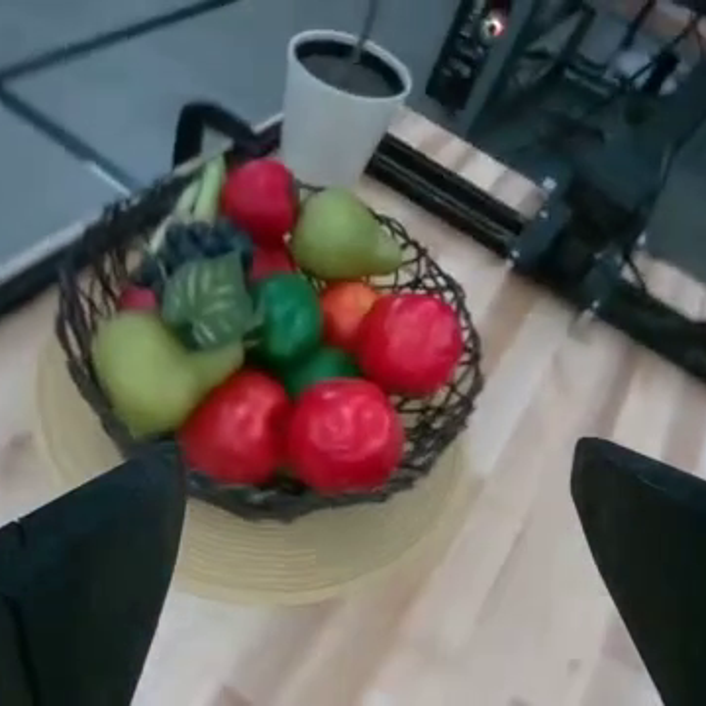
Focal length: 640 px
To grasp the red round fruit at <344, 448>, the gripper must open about 8 centimetres.
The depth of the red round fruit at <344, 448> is 41 centimetres.
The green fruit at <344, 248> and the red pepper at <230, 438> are 18 centimetres apart.
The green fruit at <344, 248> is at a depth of 51 centimetres.
